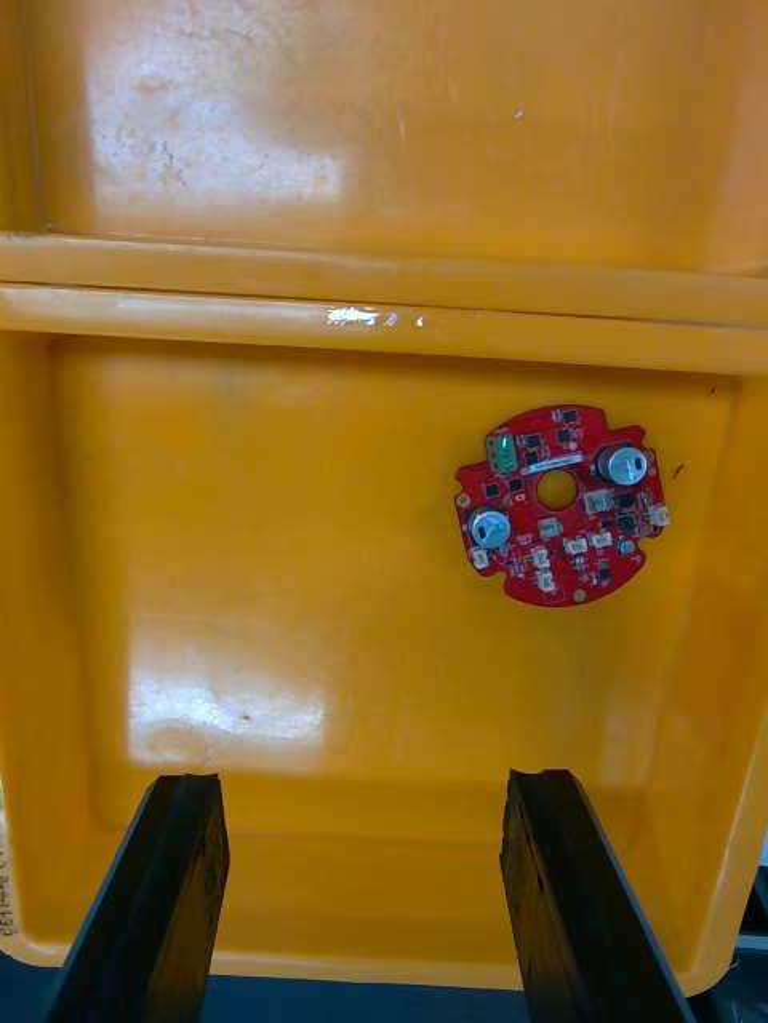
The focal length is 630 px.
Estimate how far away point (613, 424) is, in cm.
27.9
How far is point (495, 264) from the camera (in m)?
0.202
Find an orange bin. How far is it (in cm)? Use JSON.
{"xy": [248, 339], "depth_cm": 20.9}
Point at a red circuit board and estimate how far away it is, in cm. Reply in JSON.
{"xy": [596, 545], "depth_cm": 28.2}
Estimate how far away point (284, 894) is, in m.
0.318
